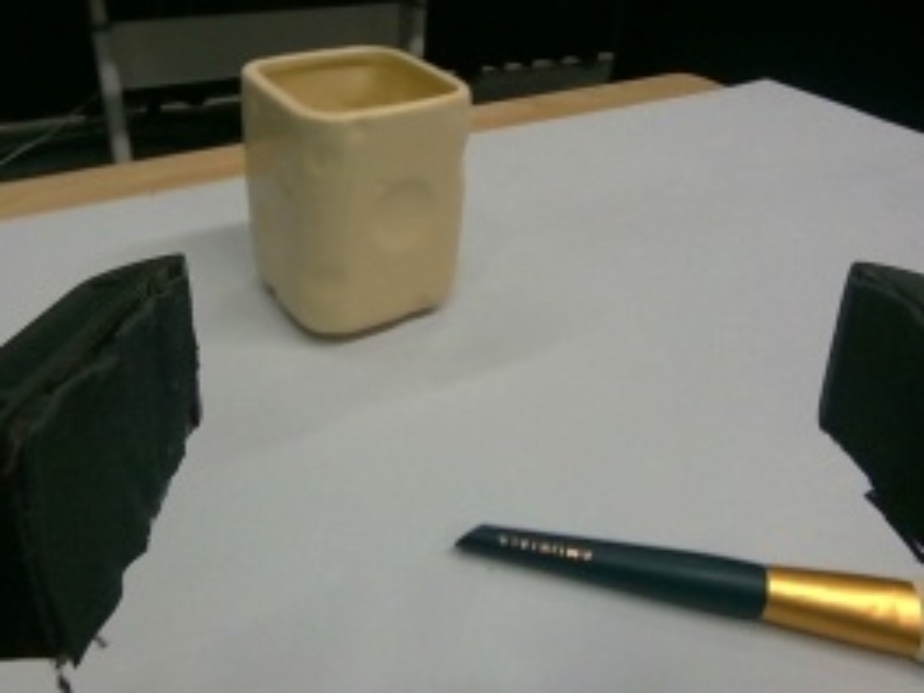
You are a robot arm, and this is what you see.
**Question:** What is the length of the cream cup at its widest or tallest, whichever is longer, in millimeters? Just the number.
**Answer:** 139

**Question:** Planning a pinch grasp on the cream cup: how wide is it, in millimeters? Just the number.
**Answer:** 98

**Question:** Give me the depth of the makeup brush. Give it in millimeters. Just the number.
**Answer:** 238

